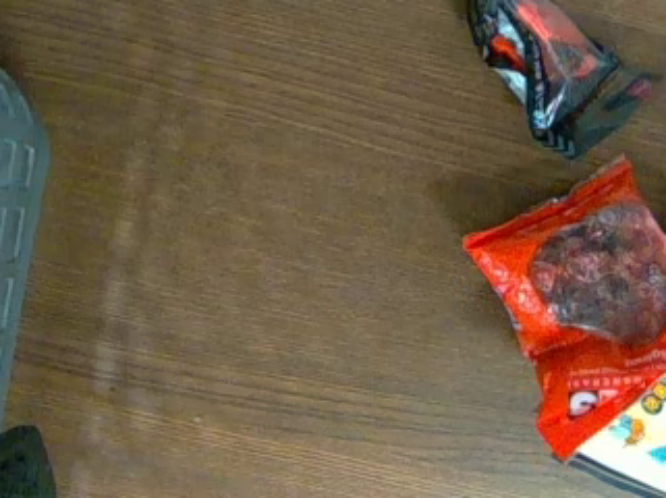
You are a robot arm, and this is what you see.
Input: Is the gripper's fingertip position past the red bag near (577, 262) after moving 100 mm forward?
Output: no
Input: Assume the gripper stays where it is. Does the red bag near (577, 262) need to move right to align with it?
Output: no
